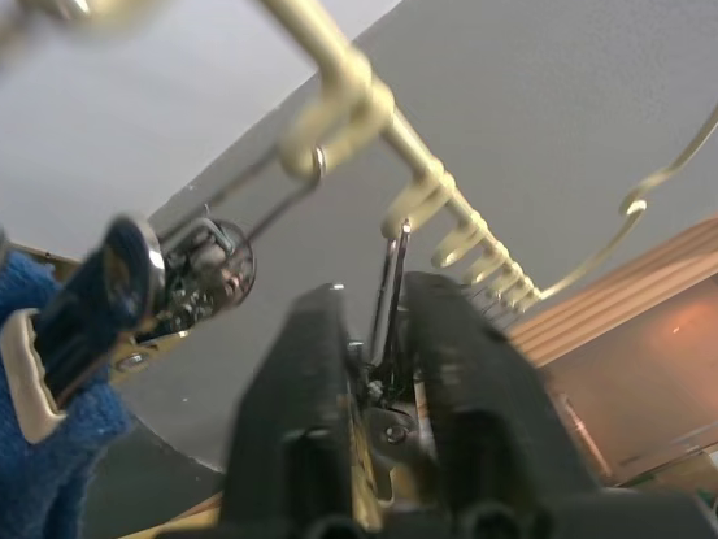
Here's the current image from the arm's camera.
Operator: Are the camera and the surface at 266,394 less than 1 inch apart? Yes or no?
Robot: no
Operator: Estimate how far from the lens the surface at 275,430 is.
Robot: 2.7 inches
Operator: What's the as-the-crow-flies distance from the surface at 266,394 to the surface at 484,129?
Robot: 29.3 inches
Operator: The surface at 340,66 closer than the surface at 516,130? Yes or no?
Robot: yes
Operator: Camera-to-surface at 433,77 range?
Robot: 29.5 inches
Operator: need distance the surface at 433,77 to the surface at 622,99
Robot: 10.2 inches
